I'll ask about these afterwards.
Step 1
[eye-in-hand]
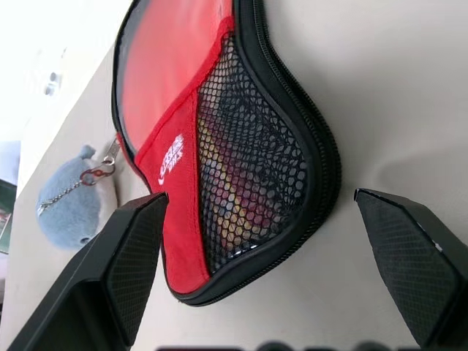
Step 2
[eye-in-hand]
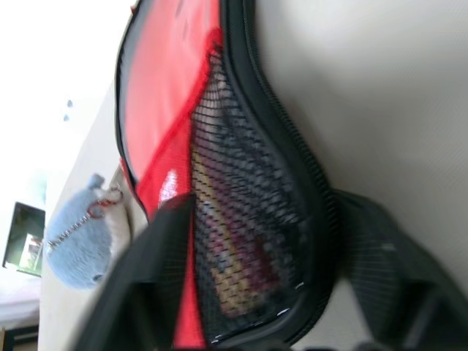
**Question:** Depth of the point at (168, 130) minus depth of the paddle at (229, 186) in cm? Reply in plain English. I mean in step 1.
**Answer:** by 5.3 centimetres

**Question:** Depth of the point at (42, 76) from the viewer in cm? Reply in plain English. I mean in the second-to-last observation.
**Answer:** 63.5 centimetres from the camera.

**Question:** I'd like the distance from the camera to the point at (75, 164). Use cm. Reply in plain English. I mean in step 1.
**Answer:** About 27.4 centimetres.

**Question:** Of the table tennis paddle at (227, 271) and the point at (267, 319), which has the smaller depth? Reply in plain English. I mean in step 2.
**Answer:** I'd say the point at (267, 319).

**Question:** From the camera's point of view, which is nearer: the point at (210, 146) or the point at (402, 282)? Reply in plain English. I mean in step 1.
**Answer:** I'd say the point at (402, 282).

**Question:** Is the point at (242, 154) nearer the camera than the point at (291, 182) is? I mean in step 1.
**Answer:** No.

